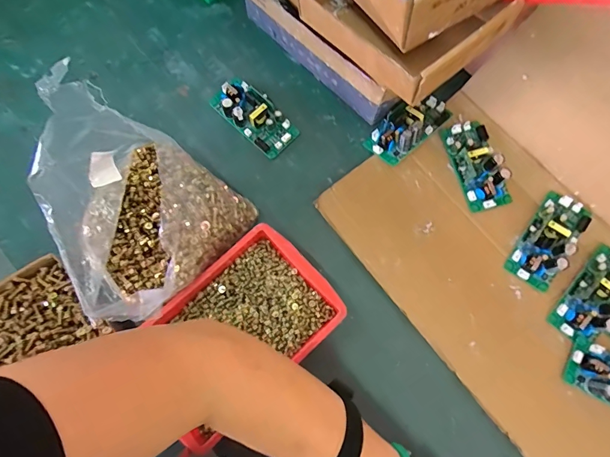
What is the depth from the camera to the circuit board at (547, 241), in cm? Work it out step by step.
Edge pixels: (577, 200), (525, 281)
Actual span parallel to the image plane ≈ 11.4 cm
Span in the image = √((577 − 525)² + (281 − 200)²) = 96 px
Focal length ≈ 380 px
Depth = focal length × actual span ÷ span in the image = 380 × 11.4 ÷ 96 = 45.1 cm
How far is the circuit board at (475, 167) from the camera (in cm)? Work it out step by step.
Edge pixels: (460, 121), (498, 206)
Actual span parallel to the image plane ≈ 11.7 cm
Span in the image = √((498 − 460)² + (206 − 121)²) = 93 px
Depth = focal length × actual span ÷ span in the image = 380 × 11.7 ÷ 93 = 47.8 cm
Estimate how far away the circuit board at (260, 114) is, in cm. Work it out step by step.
Edge pixels: (221, 85), (289, 144)
Actual span parallel to the image plane ≈ 11.7 cm
Span in the image = √((289 − 221)² + (144 − 85)²) = 90 px
Depth = focal length × actual span ÷ span in the image = 380 × 11.7 ÷ 90 = 49.4 cm
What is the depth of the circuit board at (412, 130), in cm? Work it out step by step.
Edge pixels: (374, 154), (437, 98)
Actual span parallel to the image plane ≈ 10.9 cm
Span in the image = √((437 − 374)² + (154 − 98)²) = 84 px
Depth = focal length × actual span ÷ span in the image = 380 × 10.9 ÷ 84 = 49.3 cm
